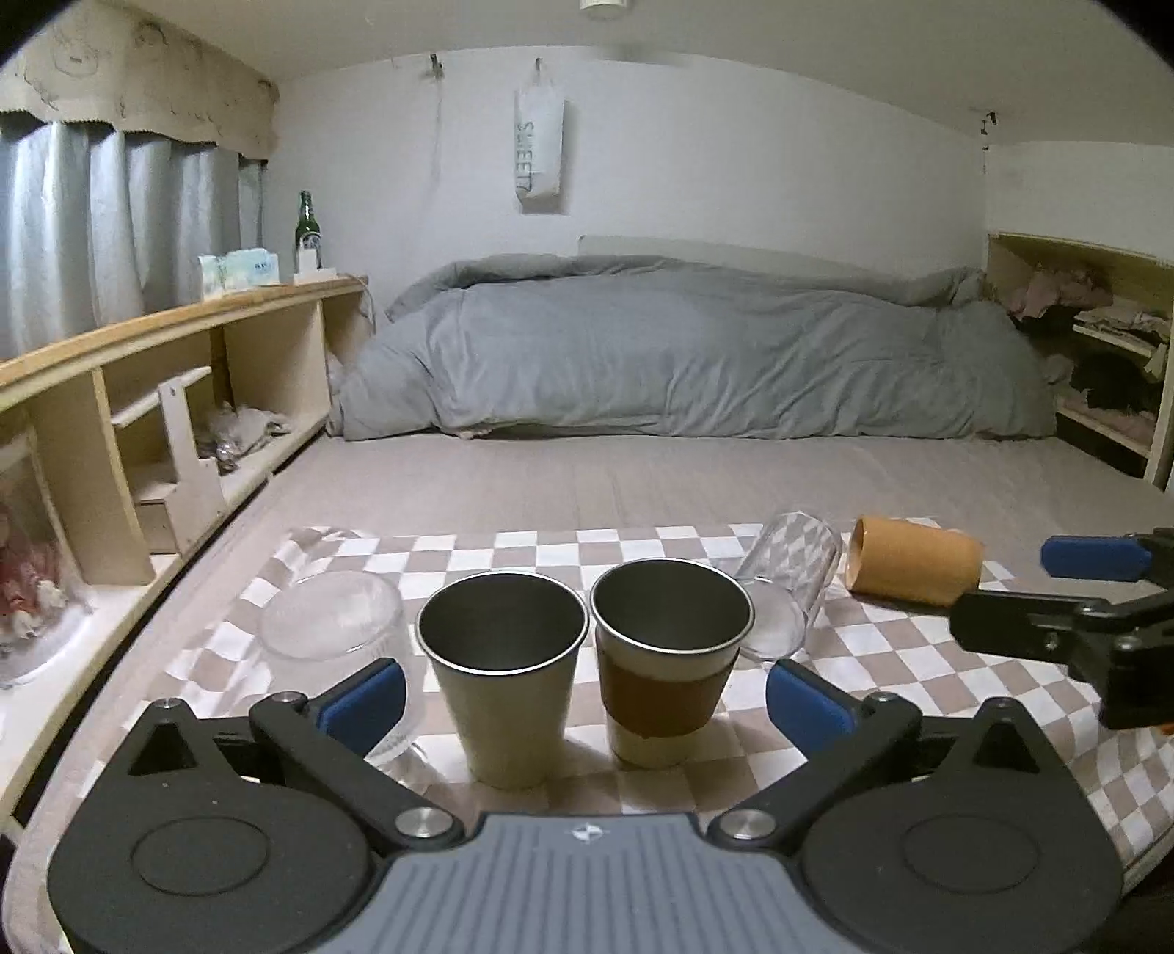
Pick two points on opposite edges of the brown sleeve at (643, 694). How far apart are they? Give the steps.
Real span ~ 6.3 cm
Edges: (600, 693), (719, 696)
Apparent span = sqrt((719 - 600)**2 + (696 - 693)**2) = 119 px
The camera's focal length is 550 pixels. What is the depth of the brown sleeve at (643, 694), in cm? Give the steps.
Distance from the camera = focal length * real span / apparent span = 550 * 6.3 / 119 = 29.1 cm
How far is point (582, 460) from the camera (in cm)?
97.3
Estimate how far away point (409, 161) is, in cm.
113.4
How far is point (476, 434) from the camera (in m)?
1.042
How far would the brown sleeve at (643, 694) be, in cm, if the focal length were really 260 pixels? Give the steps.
Distance from the camera = focal length * real span / apparent span = 260 * 6.3 / 119 = 13.8 cm
